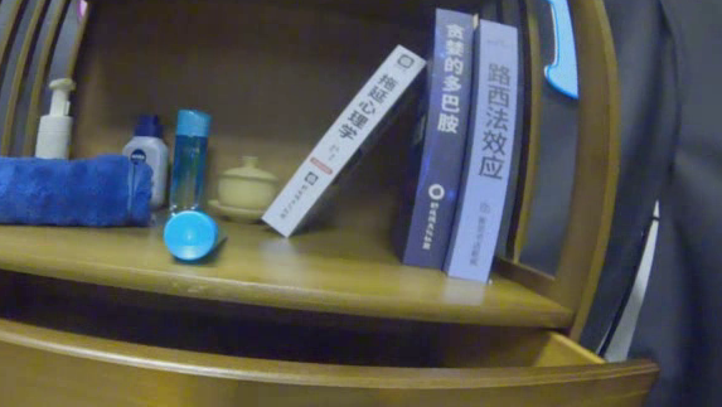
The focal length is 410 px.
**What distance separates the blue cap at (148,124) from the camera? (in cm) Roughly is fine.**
The estimated depth of the blue cap at (148,124) from the camera is 47 cm.

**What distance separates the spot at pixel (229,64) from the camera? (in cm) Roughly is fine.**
The estimated depth of the spot at pixel (229,64) from the camera is 54 cm.

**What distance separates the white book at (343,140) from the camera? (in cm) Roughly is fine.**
The estimated depth of the white book at (343,140) from the camera is 39 cm.

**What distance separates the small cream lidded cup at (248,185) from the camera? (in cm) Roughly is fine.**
The estimated depth of the small cream lidded cup at (248,185) from the camera is 45 cm.

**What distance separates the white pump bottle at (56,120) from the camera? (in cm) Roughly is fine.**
The estimated depth of the white pump bottle at (56,120) from the camera is 40 cm.

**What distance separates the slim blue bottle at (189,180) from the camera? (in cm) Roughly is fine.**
The estimated depth of the slim blue bottle at (189,180) from the camera is 47 cm.

